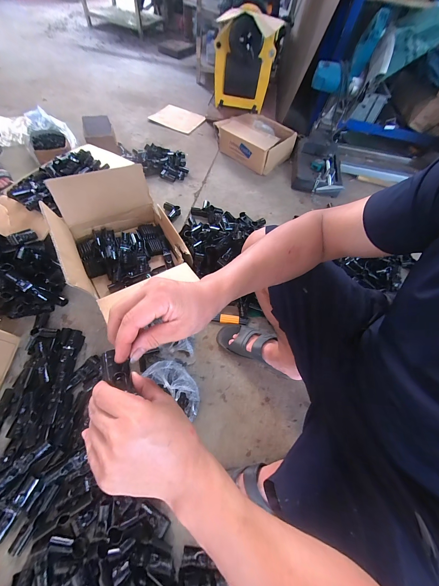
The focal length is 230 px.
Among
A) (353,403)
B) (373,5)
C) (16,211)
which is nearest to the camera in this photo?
(353,403)

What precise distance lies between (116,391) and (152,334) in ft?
0.225

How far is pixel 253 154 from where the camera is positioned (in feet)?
3.984

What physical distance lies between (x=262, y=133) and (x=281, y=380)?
1263 millimetres

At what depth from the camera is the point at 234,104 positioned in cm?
148.1

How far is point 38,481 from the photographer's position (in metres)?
0.553

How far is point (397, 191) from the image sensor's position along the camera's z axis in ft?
0.958

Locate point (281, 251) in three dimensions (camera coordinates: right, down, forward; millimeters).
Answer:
(96, -64, 358)

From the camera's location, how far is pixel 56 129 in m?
1.265

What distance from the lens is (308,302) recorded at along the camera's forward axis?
46.6 centimetres

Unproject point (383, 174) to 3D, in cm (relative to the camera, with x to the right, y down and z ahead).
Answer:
(98.1, -70.8, 138.9)

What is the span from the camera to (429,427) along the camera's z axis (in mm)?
246

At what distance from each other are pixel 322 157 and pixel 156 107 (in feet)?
4.243

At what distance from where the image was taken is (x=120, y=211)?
0.844 meters

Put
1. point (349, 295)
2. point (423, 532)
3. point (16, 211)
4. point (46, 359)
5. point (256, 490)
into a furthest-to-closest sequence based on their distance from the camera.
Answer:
1. point (16, 211)
2. point (46, 359)
3. point (256, 490)
4. point (349, 295)
5. point (423, 532)

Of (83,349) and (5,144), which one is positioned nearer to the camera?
(83,349)

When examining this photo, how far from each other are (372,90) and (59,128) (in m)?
1.827

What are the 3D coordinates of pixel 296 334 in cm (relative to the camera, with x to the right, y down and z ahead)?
(16.1, 8.6, 48.3)

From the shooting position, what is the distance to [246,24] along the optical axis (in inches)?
49.05

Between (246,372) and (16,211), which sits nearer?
(246,372)

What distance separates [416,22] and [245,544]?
220.7 cm

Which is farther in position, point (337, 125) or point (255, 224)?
point (337, 125)

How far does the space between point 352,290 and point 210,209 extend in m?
0.741
